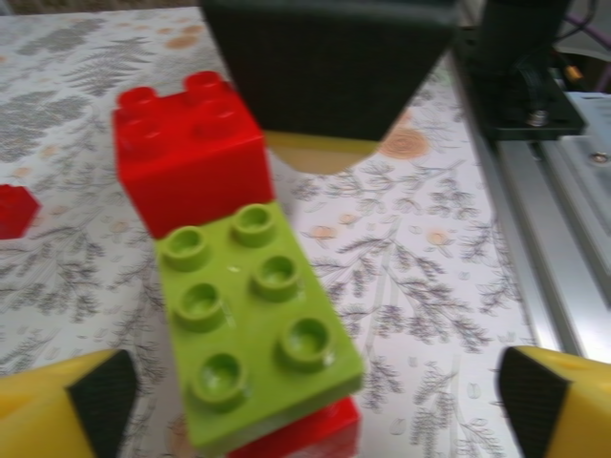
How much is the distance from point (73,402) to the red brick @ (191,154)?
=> They're about 0.054m apart.
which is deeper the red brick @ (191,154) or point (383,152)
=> Point (383,152) is the more distant one.
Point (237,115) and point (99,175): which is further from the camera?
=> Point (99,175) is farther.
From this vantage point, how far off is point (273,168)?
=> 0.273m.
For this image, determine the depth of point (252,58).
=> Its depth is about 0.089m.
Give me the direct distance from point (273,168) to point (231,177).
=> Somewhere around 0.193m.
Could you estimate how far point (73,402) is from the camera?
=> It's 0.071m away.
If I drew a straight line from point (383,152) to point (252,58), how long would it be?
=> Just about 0.201m.
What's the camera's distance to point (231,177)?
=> I'd say 0.083m.
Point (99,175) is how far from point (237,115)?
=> I get 0.249m.
